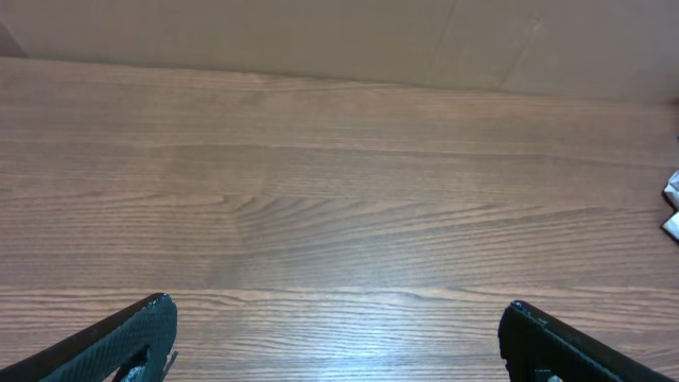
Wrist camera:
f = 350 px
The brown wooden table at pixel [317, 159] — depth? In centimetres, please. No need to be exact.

About 49 cm.

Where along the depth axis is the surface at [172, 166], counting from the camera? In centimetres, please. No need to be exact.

Estimated at 45 cm.

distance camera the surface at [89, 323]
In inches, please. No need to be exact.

Around 13 in.

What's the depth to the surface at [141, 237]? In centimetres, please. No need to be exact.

Roughly 39 cm.

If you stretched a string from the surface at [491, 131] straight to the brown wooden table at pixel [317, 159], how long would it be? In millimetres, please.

About 300 mm.

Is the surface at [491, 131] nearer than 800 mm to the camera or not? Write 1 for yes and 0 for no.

1

